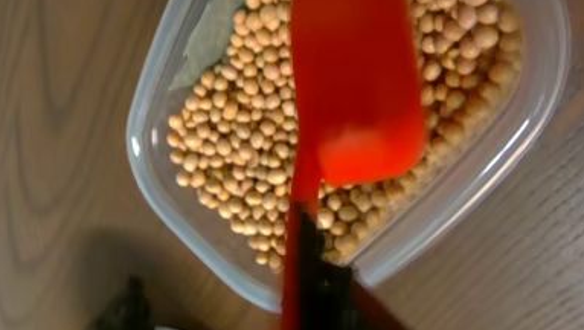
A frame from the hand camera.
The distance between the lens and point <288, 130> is 198 mm.
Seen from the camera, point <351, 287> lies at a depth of 84 mm.
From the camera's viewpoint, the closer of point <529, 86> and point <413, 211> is point <529, 86>.
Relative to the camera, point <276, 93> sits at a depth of 194 mm.
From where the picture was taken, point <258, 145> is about 203 mm away.
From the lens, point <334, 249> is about 198 mm away.
